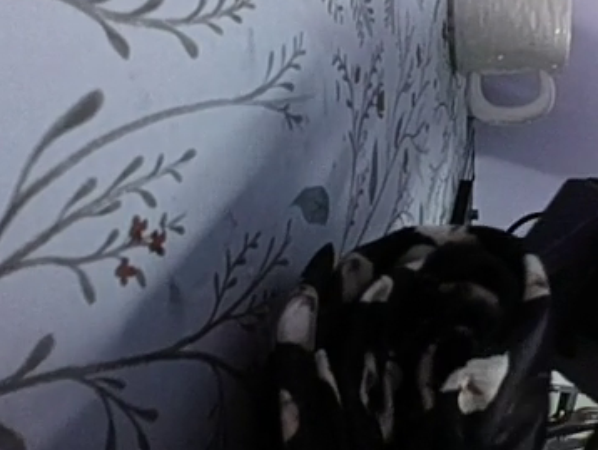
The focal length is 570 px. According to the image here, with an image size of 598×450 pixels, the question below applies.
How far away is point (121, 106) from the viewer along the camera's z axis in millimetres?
73

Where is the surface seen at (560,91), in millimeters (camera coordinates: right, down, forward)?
(270, -138, 537)

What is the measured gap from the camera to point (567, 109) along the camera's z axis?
544 mm

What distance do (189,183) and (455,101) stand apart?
0.365 meters

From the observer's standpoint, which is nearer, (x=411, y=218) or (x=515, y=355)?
(x=515, y=355)

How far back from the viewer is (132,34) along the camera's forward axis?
0.073m

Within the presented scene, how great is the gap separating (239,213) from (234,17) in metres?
0.036

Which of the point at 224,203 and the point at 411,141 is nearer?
the point at 224,203

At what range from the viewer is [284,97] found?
4.84 inches

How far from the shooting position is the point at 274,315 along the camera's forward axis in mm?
127

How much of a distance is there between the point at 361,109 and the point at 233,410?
0.358 ft

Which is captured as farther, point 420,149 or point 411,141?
point 420,149

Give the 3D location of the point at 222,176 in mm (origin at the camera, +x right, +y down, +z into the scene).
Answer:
(-14, -9, 101)

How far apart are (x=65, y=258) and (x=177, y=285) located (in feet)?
0.086

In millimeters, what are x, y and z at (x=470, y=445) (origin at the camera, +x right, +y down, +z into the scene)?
(25, 34, 79)

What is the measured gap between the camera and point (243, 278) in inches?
4.40

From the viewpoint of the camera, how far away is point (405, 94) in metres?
0.246

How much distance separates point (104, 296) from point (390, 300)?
0.182ft

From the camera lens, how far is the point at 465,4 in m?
0.353

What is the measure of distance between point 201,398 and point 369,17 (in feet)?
0.450

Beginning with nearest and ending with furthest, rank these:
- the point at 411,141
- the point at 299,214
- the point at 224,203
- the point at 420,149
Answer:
1. the point at 224,203
2. the point at 299,214
3. the point at 411,141
4. the point at 420,149

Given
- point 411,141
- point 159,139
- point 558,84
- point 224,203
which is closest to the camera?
point 159,139

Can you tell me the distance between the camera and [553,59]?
35.6cm
